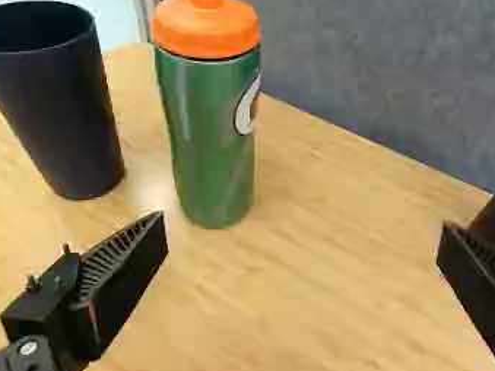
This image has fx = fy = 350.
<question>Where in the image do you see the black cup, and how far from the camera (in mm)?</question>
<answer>(53, 100), 266 mm</answer>
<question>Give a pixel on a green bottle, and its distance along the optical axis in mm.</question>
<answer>(209, 136), 263 mm</answer>
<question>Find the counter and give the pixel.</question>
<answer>(323, 341)</answer>
